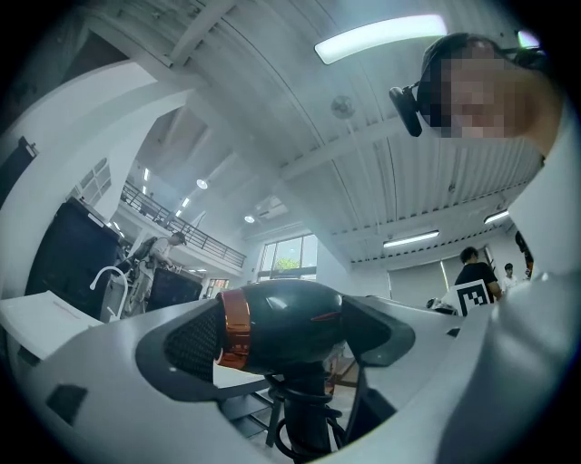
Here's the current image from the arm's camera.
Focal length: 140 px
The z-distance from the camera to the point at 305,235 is 21.5 feet.
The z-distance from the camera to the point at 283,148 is 5.1 feet.
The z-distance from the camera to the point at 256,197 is 21.2 feet.
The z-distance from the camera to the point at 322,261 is 16.5 feet.
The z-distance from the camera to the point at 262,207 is 21.0 feet.
